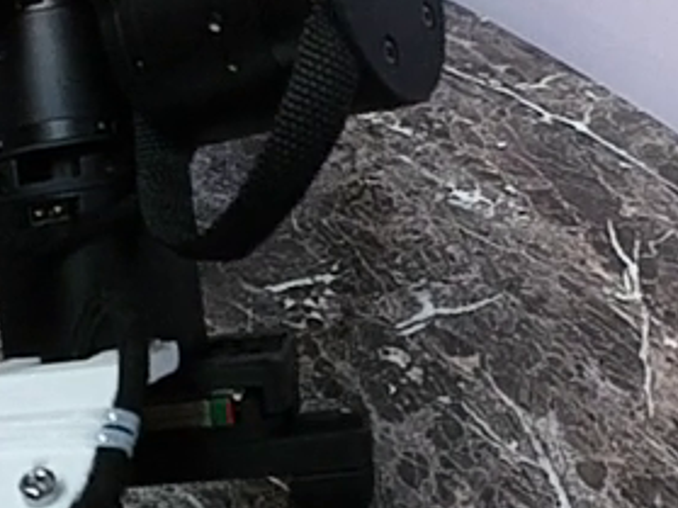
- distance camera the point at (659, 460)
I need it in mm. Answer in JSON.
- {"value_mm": 369}
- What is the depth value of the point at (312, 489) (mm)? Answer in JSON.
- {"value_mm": 192}
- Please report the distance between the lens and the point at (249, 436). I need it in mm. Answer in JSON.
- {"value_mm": 191}
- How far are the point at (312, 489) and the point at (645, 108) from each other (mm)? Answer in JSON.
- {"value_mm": 619}
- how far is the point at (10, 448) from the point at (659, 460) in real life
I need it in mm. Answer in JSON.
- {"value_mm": 317}
